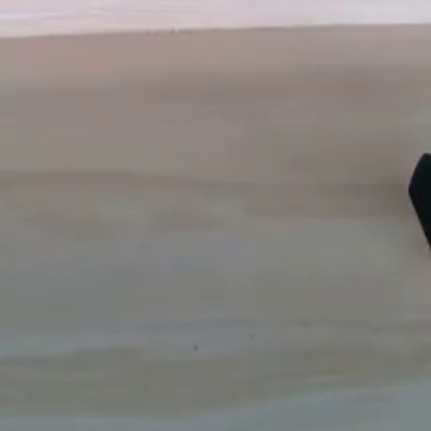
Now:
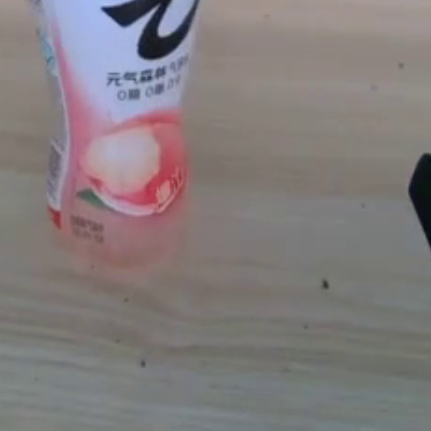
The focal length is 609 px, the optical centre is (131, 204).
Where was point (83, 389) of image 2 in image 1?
out of view
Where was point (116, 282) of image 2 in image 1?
out of view
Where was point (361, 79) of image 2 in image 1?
out of view
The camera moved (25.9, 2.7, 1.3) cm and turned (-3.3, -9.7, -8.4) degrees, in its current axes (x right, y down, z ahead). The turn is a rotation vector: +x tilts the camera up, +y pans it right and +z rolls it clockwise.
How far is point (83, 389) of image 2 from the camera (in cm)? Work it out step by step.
In image 1: out of view, so can't triangulate
Estimated depth ≈ 23.4 cm
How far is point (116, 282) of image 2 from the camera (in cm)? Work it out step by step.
In image 1: out of view, so can't triangulate
Estimated depth ≈ 27.1 cm
